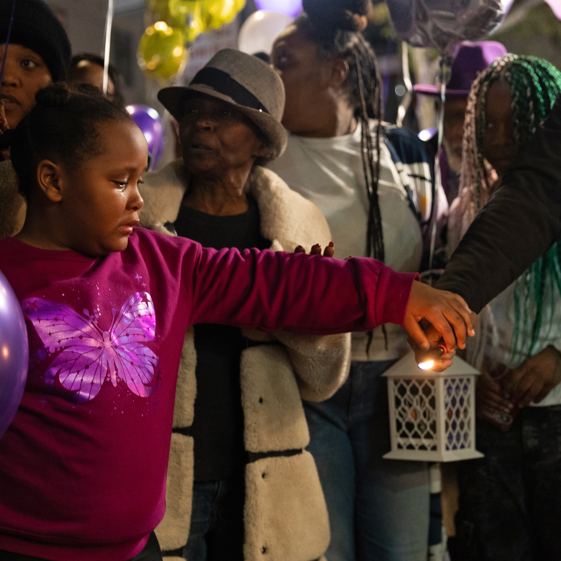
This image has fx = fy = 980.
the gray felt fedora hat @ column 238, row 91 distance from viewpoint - 1.9 m
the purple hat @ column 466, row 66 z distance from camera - 2.5 m
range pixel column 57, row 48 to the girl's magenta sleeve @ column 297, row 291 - 0.7 m
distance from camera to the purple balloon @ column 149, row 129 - 3.0 m
